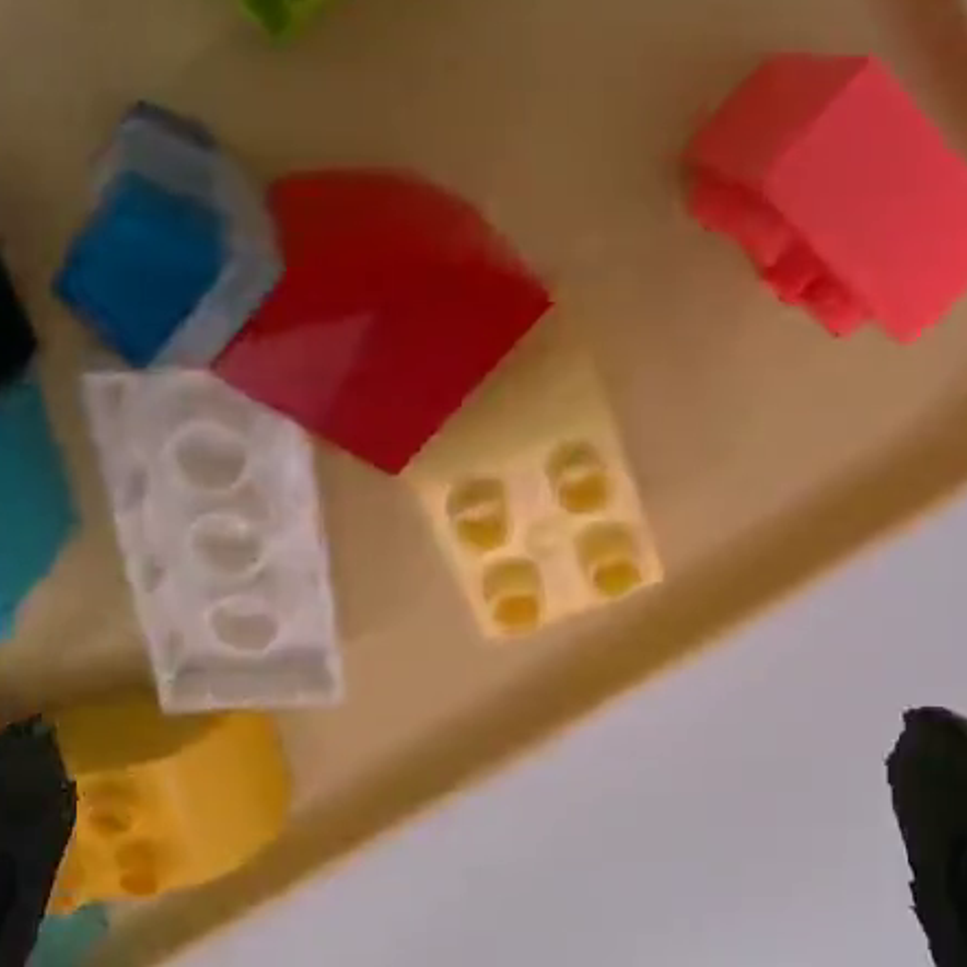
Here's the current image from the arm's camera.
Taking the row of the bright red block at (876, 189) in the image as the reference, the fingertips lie below it.
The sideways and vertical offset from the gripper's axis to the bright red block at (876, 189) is 5 cm right and 5 cm up.
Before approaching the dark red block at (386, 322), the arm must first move 1 cm left and 4 cm up.
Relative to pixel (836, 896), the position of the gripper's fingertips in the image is higher.
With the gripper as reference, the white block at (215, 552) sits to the left.
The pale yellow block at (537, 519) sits 5 cm from the gripper's fingertips.
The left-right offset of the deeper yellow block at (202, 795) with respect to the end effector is 5 cm left.
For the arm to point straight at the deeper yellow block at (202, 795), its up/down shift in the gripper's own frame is 6 cm down.
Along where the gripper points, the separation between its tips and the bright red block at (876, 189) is 4 cm.
